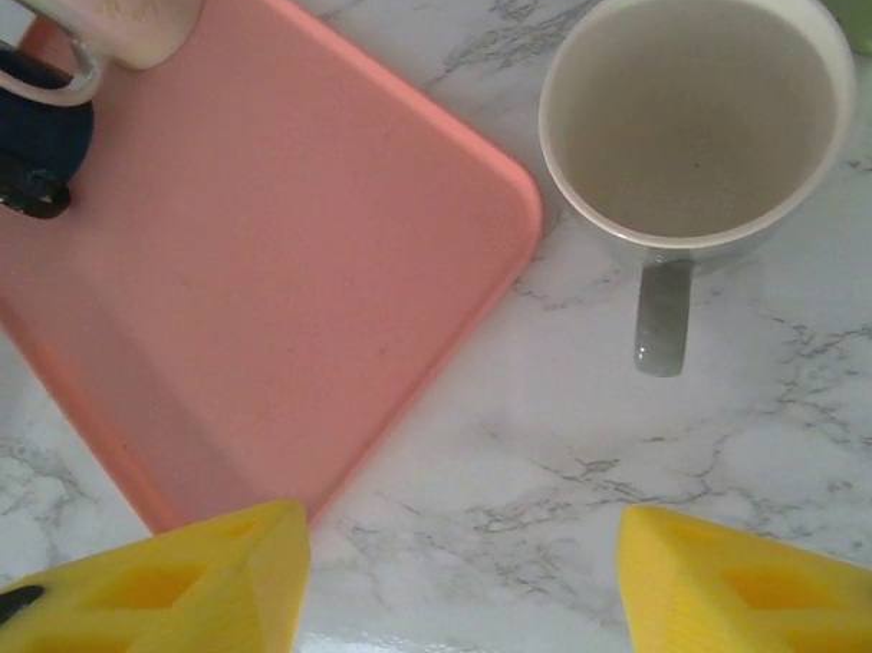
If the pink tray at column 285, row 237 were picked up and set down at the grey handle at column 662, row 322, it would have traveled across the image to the right.
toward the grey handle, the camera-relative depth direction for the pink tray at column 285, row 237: closer
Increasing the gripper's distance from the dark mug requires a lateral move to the right.
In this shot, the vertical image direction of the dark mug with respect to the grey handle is up.
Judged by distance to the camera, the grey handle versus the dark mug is closer.
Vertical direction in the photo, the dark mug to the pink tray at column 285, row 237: down.
